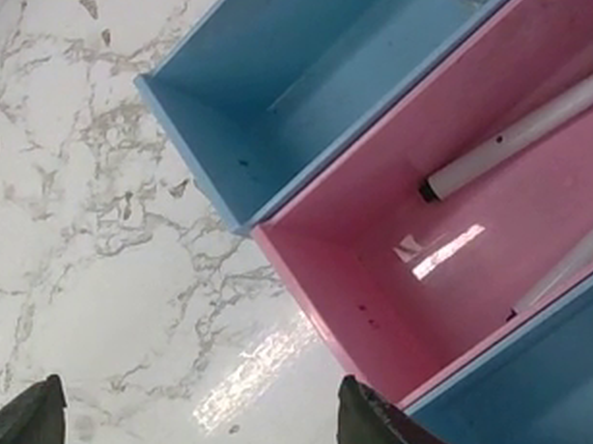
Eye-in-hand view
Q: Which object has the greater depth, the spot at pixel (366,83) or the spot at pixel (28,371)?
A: the spot at pixel (28,371)
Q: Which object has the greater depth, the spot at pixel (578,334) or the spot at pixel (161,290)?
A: the spot at pixel (161,290)
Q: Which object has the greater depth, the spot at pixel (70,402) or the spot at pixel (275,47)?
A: the spot at pixel (70,402)
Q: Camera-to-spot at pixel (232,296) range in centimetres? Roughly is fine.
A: 33 cm
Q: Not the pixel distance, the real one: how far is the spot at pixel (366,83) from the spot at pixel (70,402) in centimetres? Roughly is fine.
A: 21 cm
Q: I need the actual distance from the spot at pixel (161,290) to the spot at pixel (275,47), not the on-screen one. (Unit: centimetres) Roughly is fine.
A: 12 cm
